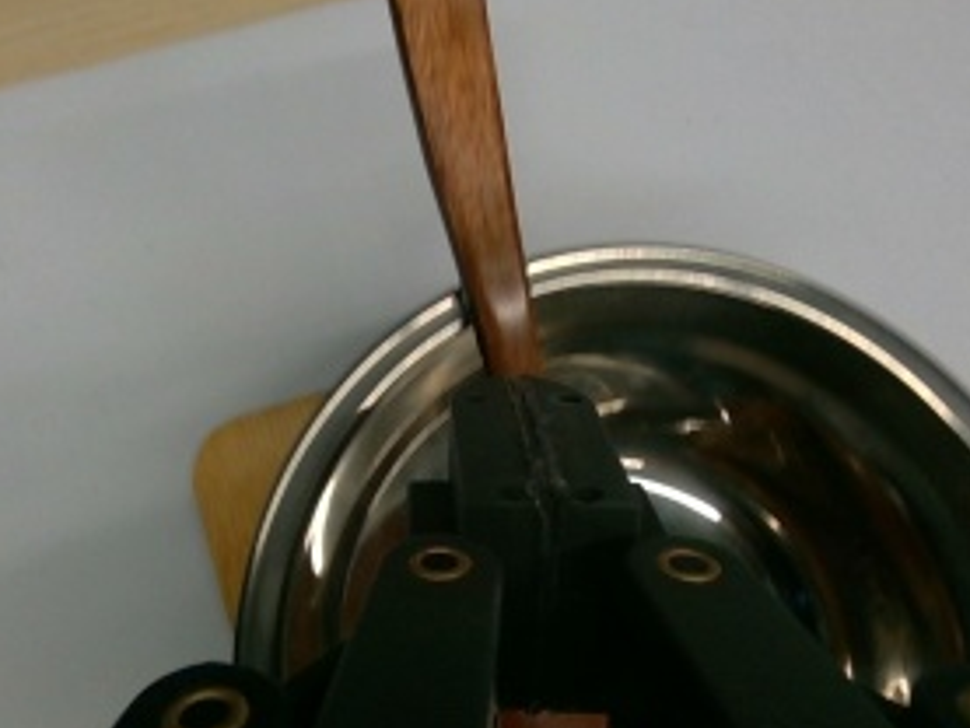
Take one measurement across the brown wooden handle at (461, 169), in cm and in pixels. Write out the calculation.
Real size ≈ 1.0 cm
Endpoints: (431, 176), (506, 161)
Apparent size = √((506 − 431)² + (176 − 161)²) = 76 px
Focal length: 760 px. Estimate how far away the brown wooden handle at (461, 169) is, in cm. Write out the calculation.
Distance from the camera = focal length × real size ÷ apparent size = 760 × 1.0 ÷ 76 = 10.0 cm
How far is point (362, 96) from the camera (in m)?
0.21
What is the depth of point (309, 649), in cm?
11.8
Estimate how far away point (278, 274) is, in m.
0.19
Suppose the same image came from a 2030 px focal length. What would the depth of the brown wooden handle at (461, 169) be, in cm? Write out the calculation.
Distance from the camera = focal length × real size ÷ apparent size = 2030 × 1.0 ÷ 76 = 26.7 cm
